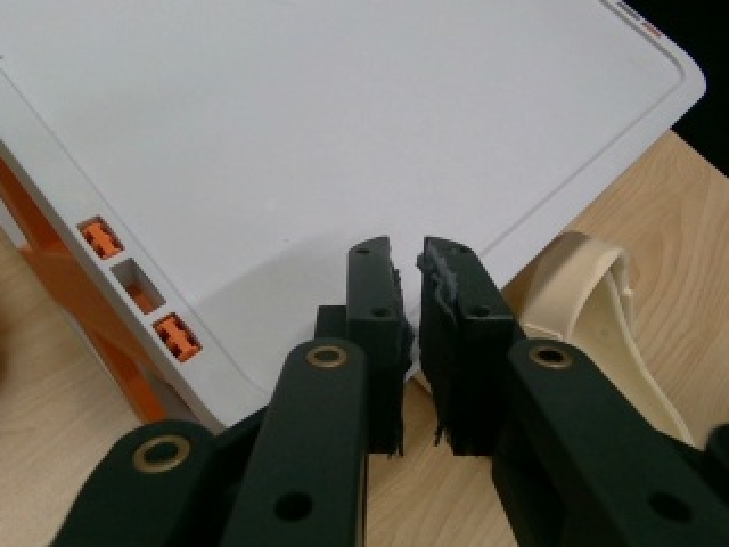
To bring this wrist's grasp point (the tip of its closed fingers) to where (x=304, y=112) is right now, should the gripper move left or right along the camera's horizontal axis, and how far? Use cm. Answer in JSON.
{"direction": "left", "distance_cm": 2.4}

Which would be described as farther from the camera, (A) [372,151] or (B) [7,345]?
(B) [7,345]

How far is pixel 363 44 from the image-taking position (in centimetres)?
15.8

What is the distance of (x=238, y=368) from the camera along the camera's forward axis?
0.301ft

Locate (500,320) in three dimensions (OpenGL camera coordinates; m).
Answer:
(0.021, -0.007, -0.076)

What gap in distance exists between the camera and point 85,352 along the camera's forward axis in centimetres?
24.8

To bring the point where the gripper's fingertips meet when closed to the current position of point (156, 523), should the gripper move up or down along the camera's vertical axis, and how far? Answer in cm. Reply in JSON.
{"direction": "down", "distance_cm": 2.3}

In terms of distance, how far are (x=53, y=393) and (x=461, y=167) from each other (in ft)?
0.72

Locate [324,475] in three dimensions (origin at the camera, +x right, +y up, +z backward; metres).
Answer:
(-0.004, -0.021, -0.052)

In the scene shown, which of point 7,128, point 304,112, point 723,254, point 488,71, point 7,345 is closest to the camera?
point 7,128

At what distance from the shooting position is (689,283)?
40.6cm

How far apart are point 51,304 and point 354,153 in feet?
0.69

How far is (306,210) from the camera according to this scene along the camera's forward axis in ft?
0.35

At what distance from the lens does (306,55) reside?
14.3 cm

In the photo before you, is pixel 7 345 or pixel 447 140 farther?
pixel 7 345

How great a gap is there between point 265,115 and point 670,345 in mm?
363

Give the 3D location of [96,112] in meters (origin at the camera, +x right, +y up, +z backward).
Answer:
(-0.064, 0.039, -0.117)

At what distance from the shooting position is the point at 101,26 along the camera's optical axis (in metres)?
0.13

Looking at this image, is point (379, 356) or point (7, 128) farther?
point (7, 128)

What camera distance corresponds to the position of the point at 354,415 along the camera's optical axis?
0.201ft

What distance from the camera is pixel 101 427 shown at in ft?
0.77

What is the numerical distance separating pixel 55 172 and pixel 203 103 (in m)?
0.04

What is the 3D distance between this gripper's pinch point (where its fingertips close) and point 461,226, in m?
0.02

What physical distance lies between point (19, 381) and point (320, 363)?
0.23m

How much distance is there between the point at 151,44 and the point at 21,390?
0.19 metres

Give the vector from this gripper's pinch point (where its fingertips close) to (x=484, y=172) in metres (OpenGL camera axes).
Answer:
(0.026, 0.031, -0.030)

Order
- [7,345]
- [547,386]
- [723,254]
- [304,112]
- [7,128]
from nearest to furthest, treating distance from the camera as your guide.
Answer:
1. [547,386]
2. [7,128]
3. [304,112]
4. [7,345]
5. [723,254]
